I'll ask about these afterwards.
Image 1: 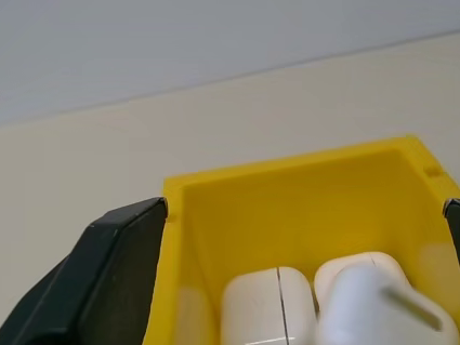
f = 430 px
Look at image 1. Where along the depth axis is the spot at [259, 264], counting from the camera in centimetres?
approximately 21.2 cm

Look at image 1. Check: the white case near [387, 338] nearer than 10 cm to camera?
no

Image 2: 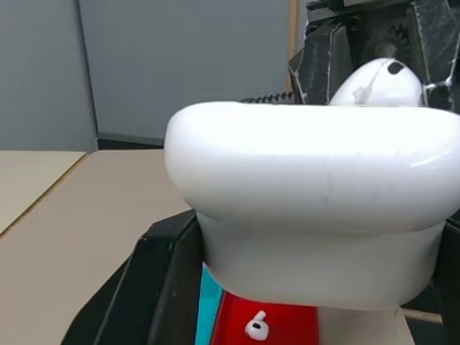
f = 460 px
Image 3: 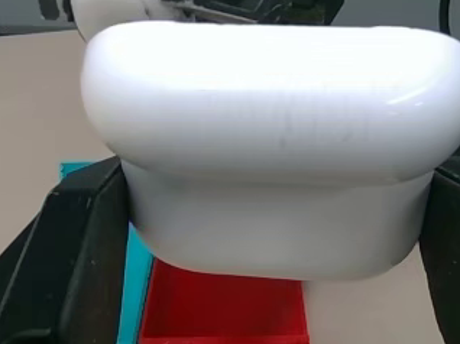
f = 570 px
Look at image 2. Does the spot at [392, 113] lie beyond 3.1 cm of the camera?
yes

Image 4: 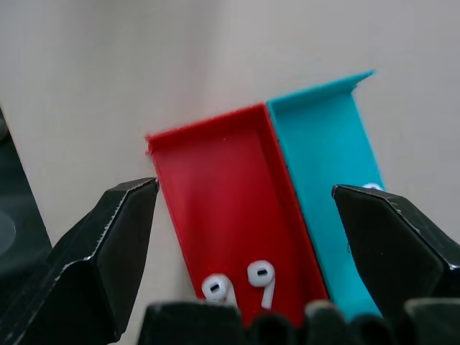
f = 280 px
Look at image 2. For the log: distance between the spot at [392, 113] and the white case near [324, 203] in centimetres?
approximately 1.9 cm

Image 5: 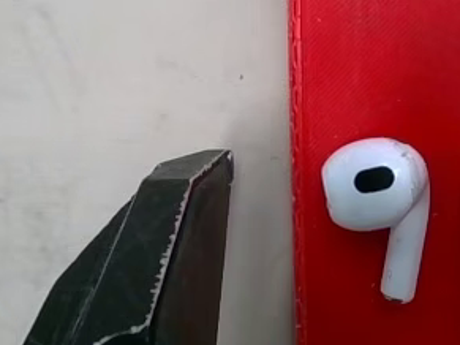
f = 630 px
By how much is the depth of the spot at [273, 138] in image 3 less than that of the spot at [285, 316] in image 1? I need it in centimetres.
10.3 cm

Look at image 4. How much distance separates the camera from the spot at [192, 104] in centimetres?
approximately 17.7 cm

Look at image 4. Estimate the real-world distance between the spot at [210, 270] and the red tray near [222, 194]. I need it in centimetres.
approximately 4.6 cm

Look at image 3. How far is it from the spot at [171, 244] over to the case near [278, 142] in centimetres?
approximately 3.3 cm

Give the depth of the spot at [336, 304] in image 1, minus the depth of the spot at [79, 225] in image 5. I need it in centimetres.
3.3 cm

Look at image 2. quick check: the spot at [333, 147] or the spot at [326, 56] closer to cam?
the spot at [333, 147]

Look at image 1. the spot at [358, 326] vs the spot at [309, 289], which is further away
the spot at [309, 289]

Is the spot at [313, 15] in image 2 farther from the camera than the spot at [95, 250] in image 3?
yes

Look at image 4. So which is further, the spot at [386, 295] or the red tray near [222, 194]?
the red tray near [222, 194]

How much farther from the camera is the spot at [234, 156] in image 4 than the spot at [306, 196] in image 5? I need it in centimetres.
6.6 cm

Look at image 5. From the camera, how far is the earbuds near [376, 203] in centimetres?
approximately 9.9 cm

